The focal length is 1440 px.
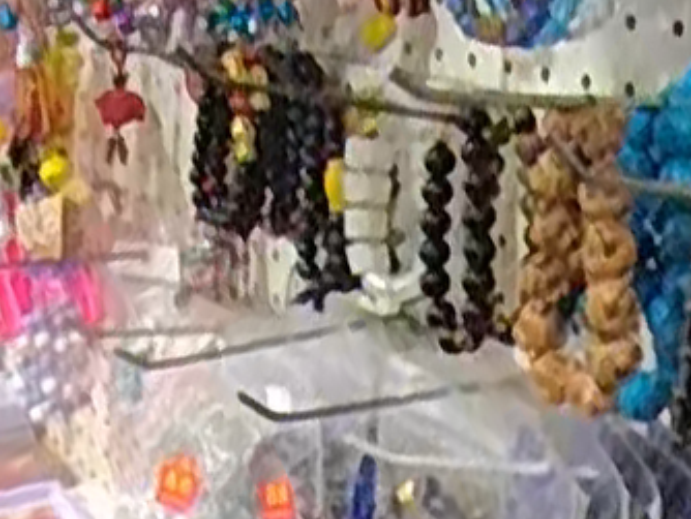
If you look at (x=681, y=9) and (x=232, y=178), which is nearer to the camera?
(x=681, y=9)

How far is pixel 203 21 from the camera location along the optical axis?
0.725 m

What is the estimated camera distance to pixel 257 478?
66.5 centimetres

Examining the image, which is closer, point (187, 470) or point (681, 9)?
point (681, 9)

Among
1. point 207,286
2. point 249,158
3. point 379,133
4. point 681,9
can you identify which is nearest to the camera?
point 681,9

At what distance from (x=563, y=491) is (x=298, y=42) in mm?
273

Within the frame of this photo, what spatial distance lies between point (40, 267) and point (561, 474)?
0.490 meters

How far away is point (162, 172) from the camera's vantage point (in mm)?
892

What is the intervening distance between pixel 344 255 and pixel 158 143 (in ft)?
0.970

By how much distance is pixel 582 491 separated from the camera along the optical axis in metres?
0.490

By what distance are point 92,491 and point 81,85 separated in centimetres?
29.2

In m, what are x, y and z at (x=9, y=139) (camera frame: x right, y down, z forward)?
(-0.181, -0.065, 0.795)

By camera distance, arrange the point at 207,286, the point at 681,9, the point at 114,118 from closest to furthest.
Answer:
the point at 681,9, the point at 207,286, the point at 114,118

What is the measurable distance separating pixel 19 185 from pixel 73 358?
0.152m

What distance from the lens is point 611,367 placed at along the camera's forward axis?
16.93 inches

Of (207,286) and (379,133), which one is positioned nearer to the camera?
(379,133)

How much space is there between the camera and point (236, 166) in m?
0.664

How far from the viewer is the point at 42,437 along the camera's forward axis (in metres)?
1.047

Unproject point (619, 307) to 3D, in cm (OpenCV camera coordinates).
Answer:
(8.2, 1.4, 42.6)

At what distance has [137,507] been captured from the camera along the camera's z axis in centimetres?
73.8

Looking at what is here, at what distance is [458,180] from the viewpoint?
0.517 meters

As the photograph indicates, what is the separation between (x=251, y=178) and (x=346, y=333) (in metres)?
0.086

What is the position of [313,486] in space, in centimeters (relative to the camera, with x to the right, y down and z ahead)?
(-1.3, 9.6, 62.2)
